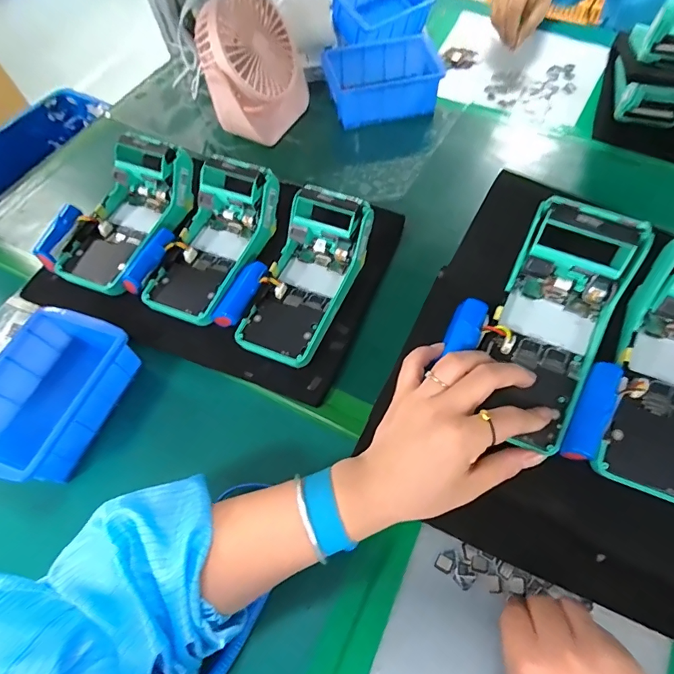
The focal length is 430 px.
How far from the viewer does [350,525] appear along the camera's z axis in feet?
0.914

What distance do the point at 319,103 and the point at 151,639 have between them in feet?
2.017

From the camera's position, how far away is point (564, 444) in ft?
0.911

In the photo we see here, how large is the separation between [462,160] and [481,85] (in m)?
0.172

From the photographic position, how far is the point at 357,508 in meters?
0.280

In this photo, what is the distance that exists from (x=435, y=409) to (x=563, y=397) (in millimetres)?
100

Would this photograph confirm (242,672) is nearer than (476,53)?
Yes

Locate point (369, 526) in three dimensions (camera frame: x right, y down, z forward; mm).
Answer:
(23, 128, 279)

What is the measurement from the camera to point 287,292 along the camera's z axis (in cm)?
43.4

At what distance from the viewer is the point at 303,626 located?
1.042 ft

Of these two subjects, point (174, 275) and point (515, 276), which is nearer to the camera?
point (515, 276)

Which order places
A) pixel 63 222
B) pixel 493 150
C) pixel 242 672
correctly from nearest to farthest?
pixel 242 672 → pixel 63 222 → pixel 493 150

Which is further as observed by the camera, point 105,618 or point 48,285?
point 48,285

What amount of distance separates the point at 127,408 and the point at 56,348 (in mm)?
94

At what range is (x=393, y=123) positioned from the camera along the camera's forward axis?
0.604 m

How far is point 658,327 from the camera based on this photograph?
30.1 cm

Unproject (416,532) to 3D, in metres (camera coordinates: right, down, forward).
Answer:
(0.068, 0.163, 0.341)

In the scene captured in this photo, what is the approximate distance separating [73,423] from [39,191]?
32.0cm

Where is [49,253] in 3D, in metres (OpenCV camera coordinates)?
(-0.277, -0.079, 0.453)

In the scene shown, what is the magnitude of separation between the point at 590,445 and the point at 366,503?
153 millimetres

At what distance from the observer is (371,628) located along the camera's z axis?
31.1 cm

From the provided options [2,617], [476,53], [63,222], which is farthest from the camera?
[476,53]

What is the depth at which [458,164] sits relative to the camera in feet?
1.785
